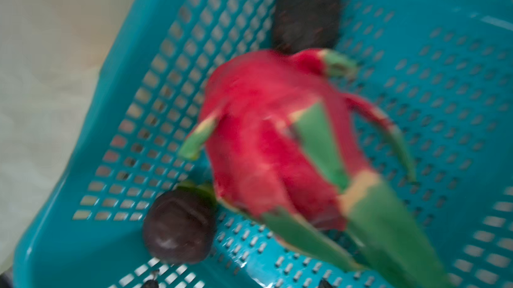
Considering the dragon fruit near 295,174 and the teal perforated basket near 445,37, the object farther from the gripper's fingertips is the teal perforated basket.
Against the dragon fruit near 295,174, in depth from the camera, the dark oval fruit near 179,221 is farther.
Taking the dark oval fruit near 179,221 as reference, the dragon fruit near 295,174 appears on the right side in the photo.
